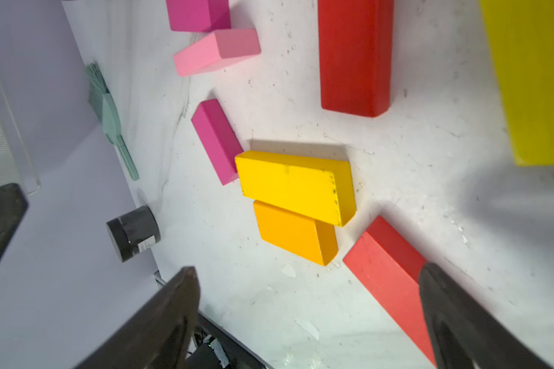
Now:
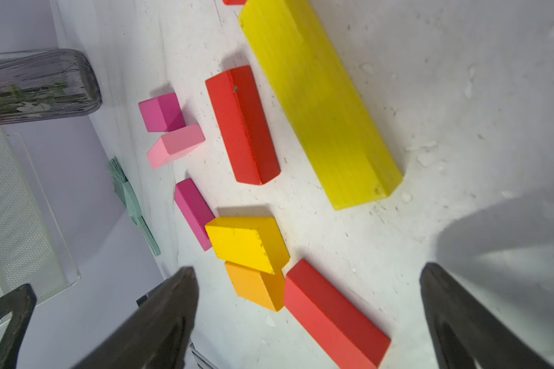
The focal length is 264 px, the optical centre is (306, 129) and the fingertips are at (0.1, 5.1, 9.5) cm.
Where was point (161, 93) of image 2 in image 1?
out of view
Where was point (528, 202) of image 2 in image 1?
out of view
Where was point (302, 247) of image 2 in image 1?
[384, 203]
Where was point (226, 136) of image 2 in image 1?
[327, 45]
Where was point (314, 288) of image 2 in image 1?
[397, 251]
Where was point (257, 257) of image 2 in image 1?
[321, 203]
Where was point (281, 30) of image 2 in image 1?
out of view
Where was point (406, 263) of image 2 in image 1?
out of view
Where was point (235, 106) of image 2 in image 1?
[366, 1]
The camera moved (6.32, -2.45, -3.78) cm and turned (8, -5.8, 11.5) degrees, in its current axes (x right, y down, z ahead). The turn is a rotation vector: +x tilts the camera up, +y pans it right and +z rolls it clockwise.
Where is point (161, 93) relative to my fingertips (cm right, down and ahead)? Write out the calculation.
In image 1: out of view, so can't triangulate
Depth ≈ 24.7 cm
Right of the camera ≈ -13.6 cm
Down from the camera ≈ -3.1 cm
From the fingertips = (right, down, depth) − fingertips = (-13.6, -3.1, 24.7) − (0.1, 5.1, 9.5) = (-13.7, -8.2, 15.2) cm
If I closed now, would that point be between the fingertips? no
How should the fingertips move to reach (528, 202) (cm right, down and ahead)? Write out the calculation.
In image 1: out of view, so can't triangulate
Depth ≈ 7.6 cm
Right of the camera = (x − centre x) × depth / focal length = (528 − 306) × 7.6 / 264 = 6.4 cm
Down from the camera = (y − centre y) × depth / focal length = (202 − 129) × 7.6 / 264 = 2.1 cm
From the fingertips = (right, down, depth) − fingertips = (6.4, 2.1, 7.6) − (0.1, 5.1, 9.5) = (6.3, -3.0, -1.9) cm
If I closed now, would that point be between the fingertips? no
